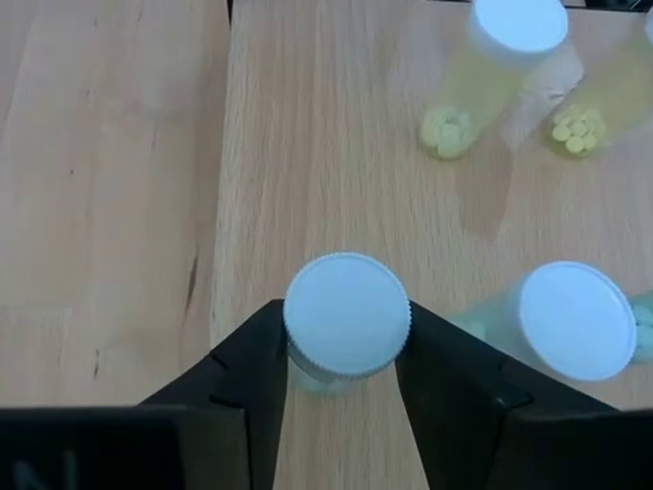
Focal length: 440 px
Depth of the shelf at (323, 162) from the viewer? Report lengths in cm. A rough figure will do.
17 cm
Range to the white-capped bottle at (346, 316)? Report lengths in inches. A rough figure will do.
4 in
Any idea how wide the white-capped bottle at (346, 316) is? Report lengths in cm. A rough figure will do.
3 cm
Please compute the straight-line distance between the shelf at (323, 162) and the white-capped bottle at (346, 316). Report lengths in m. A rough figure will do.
0.09 m
